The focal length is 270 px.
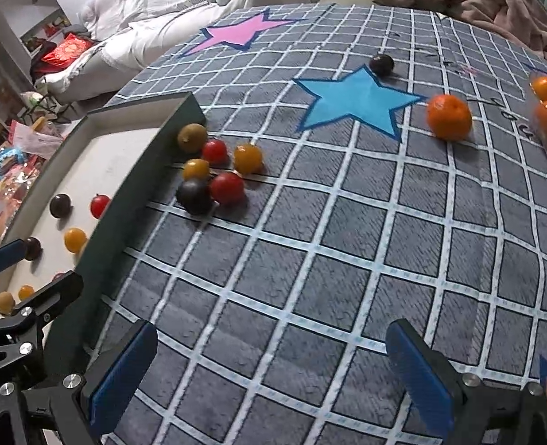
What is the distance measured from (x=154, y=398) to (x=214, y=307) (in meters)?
0.07

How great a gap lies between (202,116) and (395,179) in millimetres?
193

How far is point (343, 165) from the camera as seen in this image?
18.8 cm

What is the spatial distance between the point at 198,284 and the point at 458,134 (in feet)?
0.71

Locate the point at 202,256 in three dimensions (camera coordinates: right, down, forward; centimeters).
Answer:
(-4.6, 2.2, 17.3)

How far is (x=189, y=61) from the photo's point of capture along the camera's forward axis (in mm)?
370

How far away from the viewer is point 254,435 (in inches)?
4.32

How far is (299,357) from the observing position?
5.05 inches

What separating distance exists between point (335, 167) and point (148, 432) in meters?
0.22

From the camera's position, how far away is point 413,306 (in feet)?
0.42

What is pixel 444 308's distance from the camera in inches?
4.80

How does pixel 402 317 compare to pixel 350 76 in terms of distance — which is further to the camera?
pixel 350 76

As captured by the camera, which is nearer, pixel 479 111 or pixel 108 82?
pixel 479 111

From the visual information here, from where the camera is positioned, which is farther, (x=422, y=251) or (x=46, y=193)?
(x=46, y=193)

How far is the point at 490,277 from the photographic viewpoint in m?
0.12

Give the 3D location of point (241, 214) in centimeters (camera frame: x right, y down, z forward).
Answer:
(-2.2, -0.6, 18.5)

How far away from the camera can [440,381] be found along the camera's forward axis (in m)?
0.06
